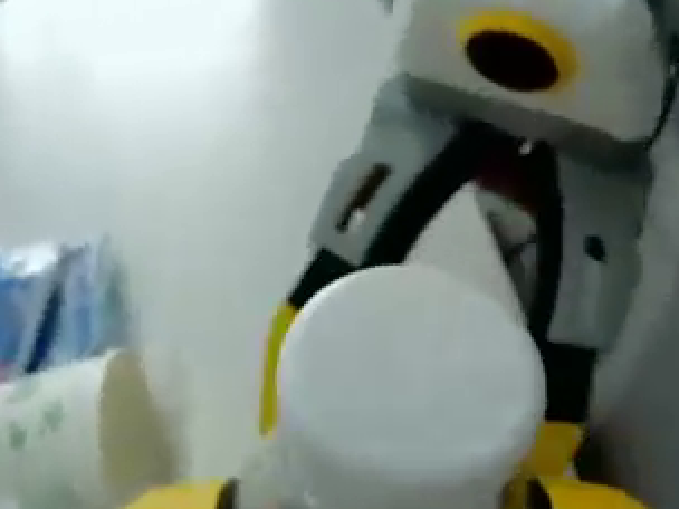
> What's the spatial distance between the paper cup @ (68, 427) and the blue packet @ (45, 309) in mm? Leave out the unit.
119
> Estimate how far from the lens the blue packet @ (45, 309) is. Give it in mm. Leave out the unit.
242
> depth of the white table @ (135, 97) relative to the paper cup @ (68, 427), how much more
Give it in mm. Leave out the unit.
324
